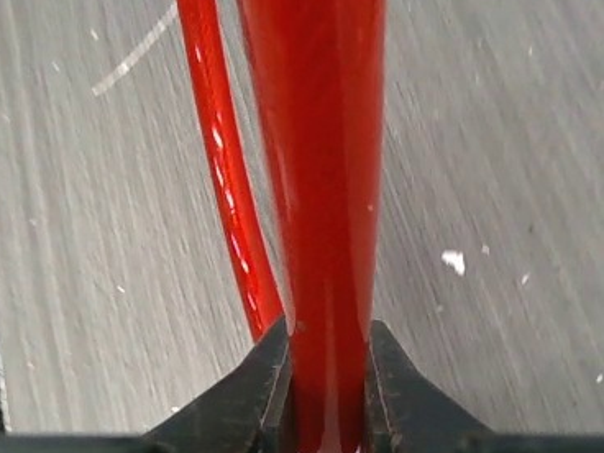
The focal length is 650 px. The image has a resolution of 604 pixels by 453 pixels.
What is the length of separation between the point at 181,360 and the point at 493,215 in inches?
5.36

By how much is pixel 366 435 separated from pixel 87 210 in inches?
8.59

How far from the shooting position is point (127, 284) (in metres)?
0.271

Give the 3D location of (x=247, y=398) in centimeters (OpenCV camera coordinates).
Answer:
(-0.8, 2.5, 9.4)

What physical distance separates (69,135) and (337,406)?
0.749ft

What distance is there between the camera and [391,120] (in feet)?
0.892

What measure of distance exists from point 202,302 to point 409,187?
96 mm

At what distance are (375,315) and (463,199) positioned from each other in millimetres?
59

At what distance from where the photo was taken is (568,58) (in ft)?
0.873

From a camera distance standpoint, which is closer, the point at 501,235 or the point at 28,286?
the point at 501,235

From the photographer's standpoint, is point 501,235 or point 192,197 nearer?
point 501,235

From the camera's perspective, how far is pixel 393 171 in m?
0.265

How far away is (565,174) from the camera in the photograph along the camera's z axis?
251 millimetres

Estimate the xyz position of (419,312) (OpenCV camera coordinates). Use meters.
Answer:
(0.045, 0.033, 0.245)

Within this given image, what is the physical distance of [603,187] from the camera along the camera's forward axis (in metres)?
0.247

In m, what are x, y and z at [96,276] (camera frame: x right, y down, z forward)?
(-0.086, 0.021, 0.275)

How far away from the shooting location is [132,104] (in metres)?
0.297

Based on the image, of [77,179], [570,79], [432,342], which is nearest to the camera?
[432,342]

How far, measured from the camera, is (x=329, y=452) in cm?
11.9

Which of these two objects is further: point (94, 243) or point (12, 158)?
point (12, 158)

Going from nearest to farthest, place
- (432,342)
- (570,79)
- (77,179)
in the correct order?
(432,342), (570,79), (77,179)

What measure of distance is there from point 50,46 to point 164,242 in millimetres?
118

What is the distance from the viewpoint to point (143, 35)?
308mm
